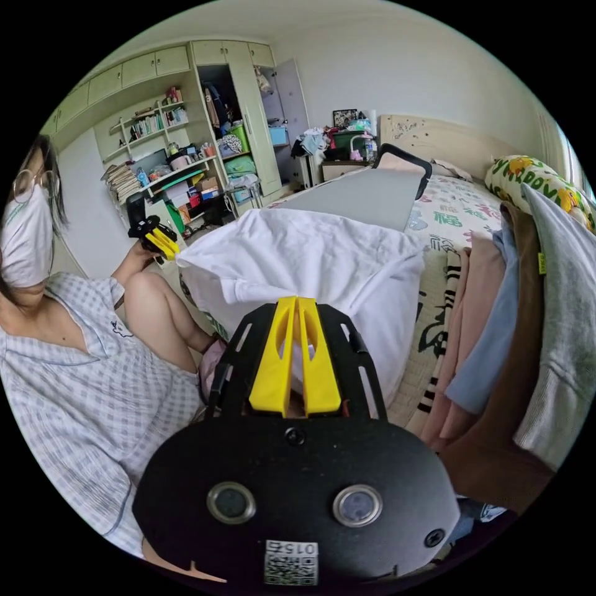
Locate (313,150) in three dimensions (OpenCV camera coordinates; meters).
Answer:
(0.194, -1.951, 1.761)

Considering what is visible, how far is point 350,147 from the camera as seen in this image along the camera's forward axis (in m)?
1.595

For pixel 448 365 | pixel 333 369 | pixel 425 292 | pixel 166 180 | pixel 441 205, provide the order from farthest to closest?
pixel 166 180
pixel 441 205
pixel 425 292
pixel 448 365
pixel 333 369

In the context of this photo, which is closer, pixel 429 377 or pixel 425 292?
pixel 429 377

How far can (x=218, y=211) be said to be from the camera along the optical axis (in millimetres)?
2079

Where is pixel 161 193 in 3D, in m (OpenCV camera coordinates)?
(-1.828, -1.440, 1.629)

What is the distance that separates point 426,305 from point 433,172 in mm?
1913

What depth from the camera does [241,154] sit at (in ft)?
6.268

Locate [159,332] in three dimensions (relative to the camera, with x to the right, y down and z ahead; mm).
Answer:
(-440, 98, 449)

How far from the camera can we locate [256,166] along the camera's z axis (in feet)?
6.961

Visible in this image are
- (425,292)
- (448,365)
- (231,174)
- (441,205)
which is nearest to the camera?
(448,365)

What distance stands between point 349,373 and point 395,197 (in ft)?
2.648

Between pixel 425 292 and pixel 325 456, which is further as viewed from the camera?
pixel 425 292

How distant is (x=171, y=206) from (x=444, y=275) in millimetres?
2821

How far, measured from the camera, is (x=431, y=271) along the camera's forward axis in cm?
29.0

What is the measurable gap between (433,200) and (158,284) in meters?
1.149

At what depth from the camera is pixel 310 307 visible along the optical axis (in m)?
0.109

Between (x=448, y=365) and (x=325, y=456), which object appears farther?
(x=448, y=365)

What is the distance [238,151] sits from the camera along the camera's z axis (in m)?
1.878

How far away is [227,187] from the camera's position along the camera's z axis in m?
1.516

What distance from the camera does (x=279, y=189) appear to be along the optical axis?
2.655m

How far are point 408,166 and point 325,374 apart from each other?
2013mm

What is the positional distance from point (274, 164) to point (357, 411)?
326.7 centimetres
